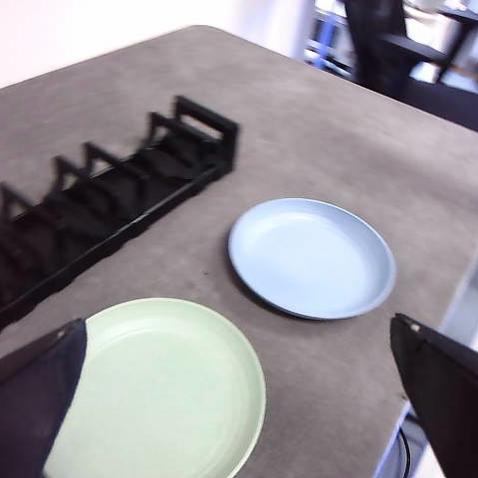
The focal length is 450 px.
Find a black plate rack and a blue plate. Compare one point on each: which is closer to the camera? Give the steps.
Black plate rack: pixel (0, 268), depth ≈ 47.6 cm
Blue plate: pixel (304, 253), depth ≈ 57.7 cm
Comparison: 47.6 < 57.7
Answer: black plate rack
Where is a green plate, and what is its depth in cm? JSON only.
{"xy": [168, 400], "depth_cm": 41.5}
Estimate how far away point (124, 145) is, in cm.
69.9
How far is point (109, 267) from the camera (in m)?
0.525
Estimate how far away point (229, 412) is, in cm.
40.8
